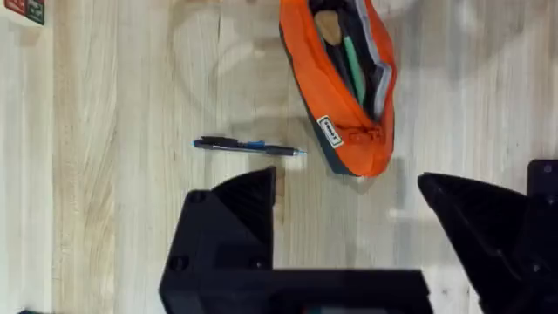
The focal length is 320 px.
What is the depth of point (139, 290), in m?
0.427
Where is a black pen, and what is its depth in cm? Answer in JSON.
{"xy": [215, 143], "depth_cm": 40.3}
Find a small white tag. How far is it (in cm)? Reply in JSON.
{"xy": [328, 127], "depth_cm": 35.4}
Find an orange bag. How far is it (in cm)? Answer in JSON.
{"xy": [353, 125], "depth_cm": 32.0}
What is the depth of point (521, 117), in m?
0.376
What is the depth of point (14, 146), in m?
0.439
